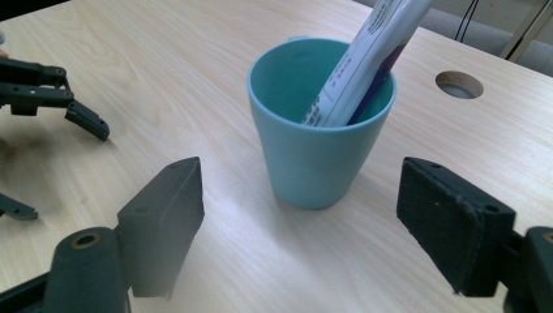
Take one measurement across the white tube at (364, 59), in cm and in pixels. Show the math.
Actual size ≈ 2.6 cm
Endpoints: (348, 49), (387, 74)
Size in the image = √((387 − 348)² + (74 − 49)²) = 46 px
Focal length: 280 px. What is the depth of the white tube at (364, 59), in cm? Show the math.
Depth = focal length × actual size / size in the image = 280 × 2.6 / 46 = 15.8 cm
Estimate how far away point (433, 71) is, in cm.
33.5
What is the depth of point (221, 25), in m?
0.41
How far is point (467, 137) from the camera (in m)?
0.27
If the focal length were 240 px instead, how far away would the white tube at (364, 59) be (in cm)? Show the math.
Depth = focal length × actual size / size in the image = 240 × 2.6 / 46 = 13.6 cm
